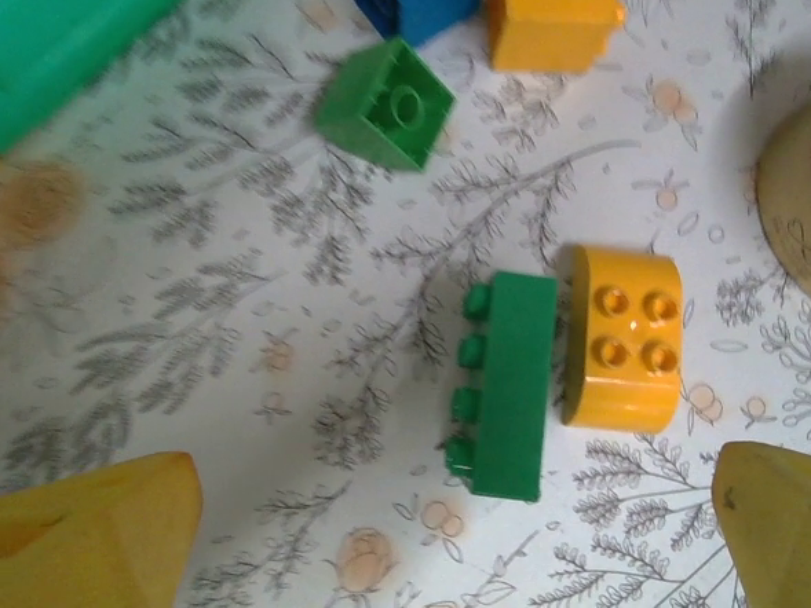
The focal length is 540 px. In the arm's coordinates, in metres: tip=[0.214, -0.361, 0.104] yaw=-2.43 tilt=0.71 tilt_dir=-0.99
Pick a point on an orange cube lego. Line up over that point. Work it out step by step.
Orange cube lego: pixel (554, 4)
Spot straight below the gripper: (426, 448)
Error right in the picture ≈ 0.041 m
Error up in the picture ≈ 0.143 m
Picture right, in the arm's axes = (cos(yaw), sin(yaw)) = (cos(-2.43), sin(-2.43)) = (-0.757, -0.653)
Picture up, in the arm's axes = (-sin(yaw), cos(yaw)) = (0.653, -0.757)
Move = error right · picture right + error up · picture up = 0.041 · (-0.757, -0.653) + 0.143 · (0.653, -0.757) = (0.062, -0.135) m
New position = tip + move = (0.214, -0.361) + (0.062, -0.135) = (0.276, -0.496) m
Distance to move = √(0.062² + (-0.135)²) = 0.149 m
Lined up before moving (within 0.02 m)? 0.149 ≥ 0.02, so no
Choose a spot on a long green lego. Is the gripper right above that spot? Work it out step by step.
Long green lego: pixel (503, 385)
Spot straight below the gripper: (426, 448)
Error right in the picture ≈ 0.021 m
Error up in the picture ≈ 0.018 m
Picture right, in the arm's axes = (cos(yaw), sin(yaw)) = (cos(-2.43), sin(-2.43)) = (-0.757, -0.653)
Picture up, in the arm's axes = (-sin(yaw), cos(yaw)) = (0.653, -0.757)
Move = error right · picture right + error up · picture up = 0.021 · (-0.757, -0.653) + 0.018 · (0.653, -0.757) = (-0.004, -0.027) m
New position = tip + move = (0.214, -0.361) + (-0.004, -0.027) = (0.210, -0.388) m
Distance to move = √((-0.004)² + (-0.027)²) = 0.027 m
Lined up (within 0.02 m)? 0.027 ≥ 0.02, so no
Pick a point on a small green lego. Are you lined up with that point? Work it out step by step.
Small green lego: pixel (387, 102)
Spot straight below the gripper: (426, 448)
Error right in the picture ≈ -0.013 m
Error up in the picture ≈ 0.110 m
Picture right, in the arm's axes = (cos(yaw), sin(yaw)) = (cos(-2.43), sin(-2.43)) = (-0.757, -0.653)
Picture up, in the arm's axes = (-sin(yaw), cos(yaw)) = (0.653, -0.757)
Move = error right · picture right + error up · picture up = -0.013 · (-0.757, -0.653) + 0.110 · (0.653, -0.757) = (0.082, -0.075) m
New position = tip + move = (0.214, -0.361) + (0.082, -0.075) = (0.296, -0.436) m
Distance to move = √(0.082² + (-0.075)²) = 0.111 m
Lined up (within 0.02 m)? 0.111 ≥ 0.02, so no
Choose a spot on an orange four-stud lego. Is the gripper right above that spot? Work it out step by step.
Orange four-stud lego: pixel (623, 337)
Spot straight below the gripper: (426, 448)
Error right in the picture ≈ 0.061 m
Error up in the picture ≈ 0.033 m
Picture right, in the arm's axes = (cos(yaw), sin(yaw)) = (cos(-2.43), sin(-2.43)) = (-0.757, -0.653)
Picture up, in the arm's axes = (-sin(yaw), cos(yaw)) = (0.653, -0.757)
Move = error right · picture right + error up · picture up = 0.061 · (-0.757, -0.653) + 0.033 · (0.653, -0.757) = (-0.025, -0.065) m
New position = tip + move = (0.214, -0.361) + (-0.025, -0.065) = (0.189, -0.426) m
Distance to move = √((-0.025)² + (-0.065)²) = 0.070 m
Lined up (within 0.02 m)? 0.070 ≥ 0.02, so no
